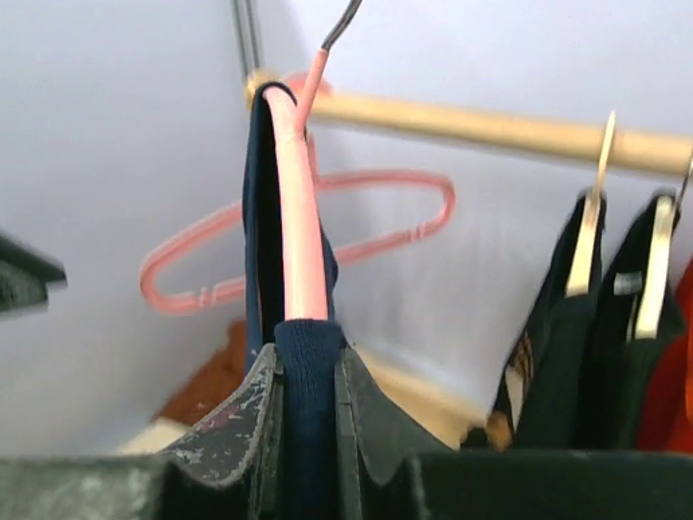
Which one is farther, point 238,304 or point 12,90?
point 238,304

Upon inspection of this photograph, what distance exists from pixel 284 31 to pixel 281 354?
2.808 ft

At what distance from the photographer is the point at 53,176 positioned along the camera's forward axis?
74.0cm

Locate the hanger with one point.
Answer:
(297,188)

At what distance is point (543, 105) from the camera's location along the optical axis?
2.207ft

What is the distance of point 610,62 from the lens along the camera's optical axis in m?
0.610

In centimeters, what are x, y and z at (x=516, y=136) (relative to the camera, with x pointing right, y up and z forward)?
(13.3, 9.7, 42.2)

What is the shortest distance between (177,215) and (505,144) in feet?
2.120

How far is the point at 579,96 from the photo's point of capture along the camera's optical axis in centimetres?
64.2

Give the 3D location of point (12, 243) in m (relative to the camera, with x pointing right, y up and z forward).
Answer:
(-0.206, 0.010, 0.317)

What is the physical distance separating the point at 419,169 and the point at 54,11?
55.8 centimetres

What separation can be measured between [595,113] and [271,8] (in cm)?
53.6

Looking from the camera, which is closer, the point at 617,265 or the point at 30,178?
the point at 617,265

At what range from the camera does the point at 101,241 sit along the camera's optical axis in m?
0.821

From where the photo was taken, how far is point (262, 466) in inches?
2.76

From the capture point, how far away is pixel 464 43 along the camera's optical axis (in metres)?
0.704

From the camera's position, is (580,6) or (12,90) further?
(12,90)

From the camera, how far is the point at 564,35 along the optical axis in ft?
2.054
